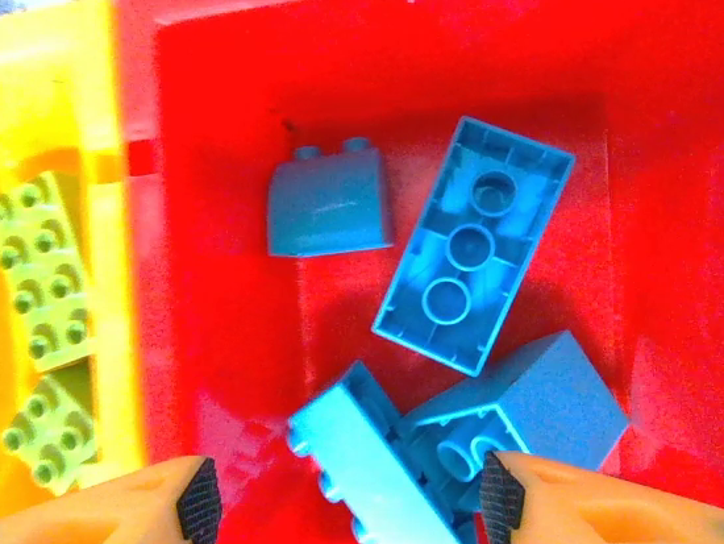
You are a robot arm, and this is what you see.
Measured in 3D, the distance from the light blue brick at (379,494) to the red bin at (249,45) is 11.6 cm.
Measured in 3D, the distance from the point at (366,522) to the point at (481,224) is 8.7 cm.
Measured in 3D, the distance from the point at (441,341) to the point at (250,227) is 6.2 cm.
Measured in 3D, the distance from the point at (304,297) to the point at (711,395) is 11.4 cm.
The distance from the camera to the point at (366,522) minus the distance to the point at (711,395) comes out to 3.0 cm.
